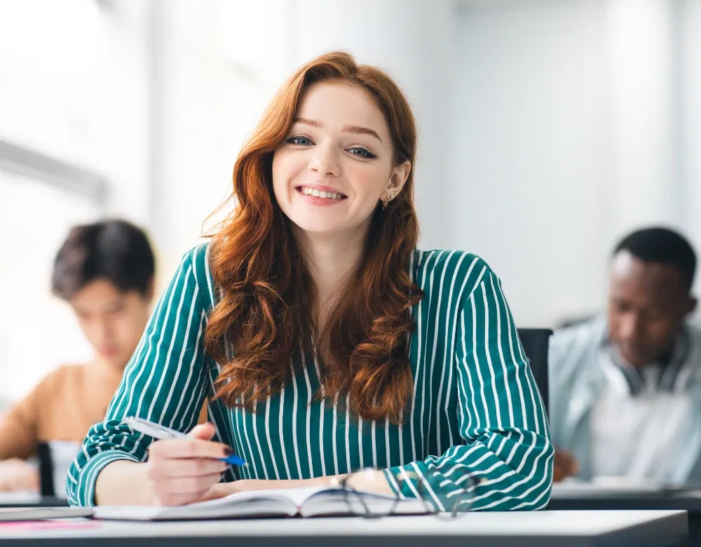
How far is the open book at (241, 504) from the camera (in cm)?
111.7
